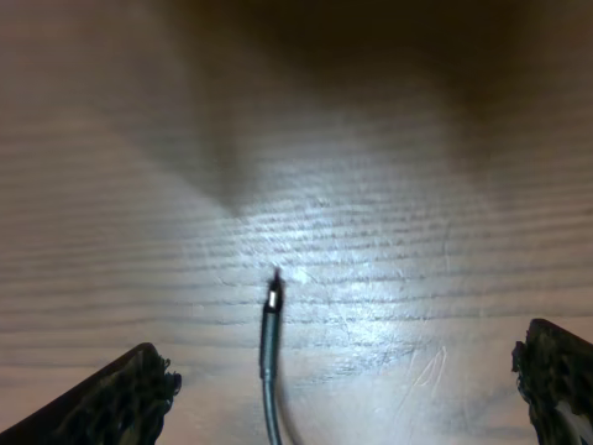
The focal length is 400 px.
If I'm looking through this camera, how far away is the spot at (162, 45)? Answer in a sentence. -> The spot at (162, 45) appears at a camera distance of 12 centimetres.
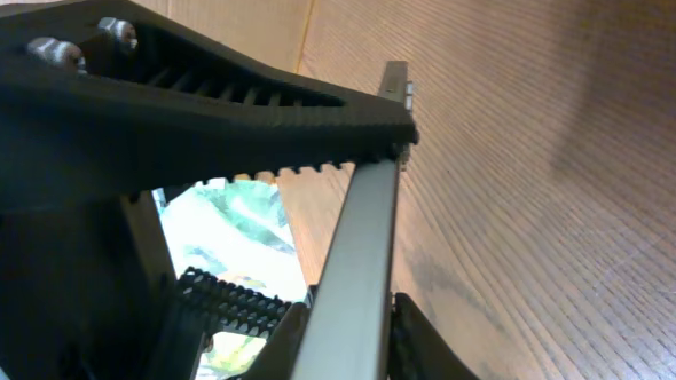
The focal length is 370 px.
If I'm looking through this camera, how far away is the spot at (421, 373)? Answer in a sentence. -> The spot at (421, 373) appears at a camera distance of 6 centimetres.
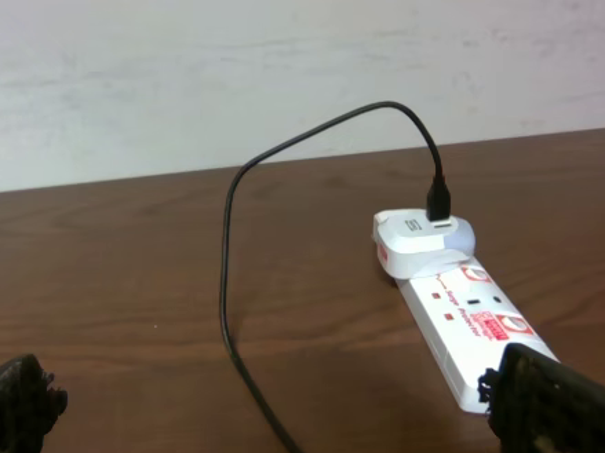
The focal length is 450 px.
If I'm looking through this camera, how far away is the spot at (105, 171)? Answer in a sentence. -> The spot at (105, 171) appears at a camera distance of 59 centimetres.
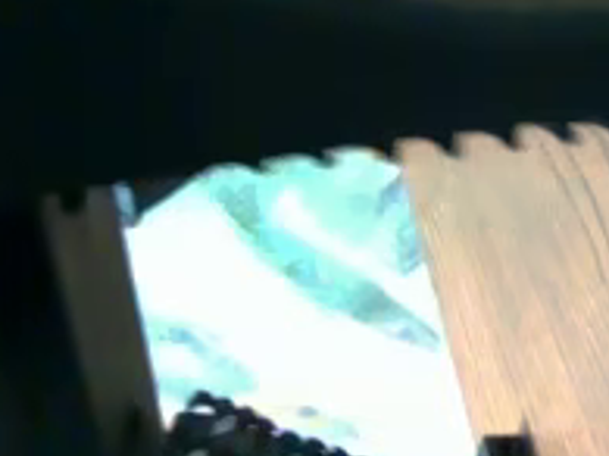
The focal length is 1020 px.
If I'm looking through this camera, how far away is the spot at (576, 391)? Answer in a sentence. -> The spot at (576, 391) appears at a camera distance of 42 centimetres.
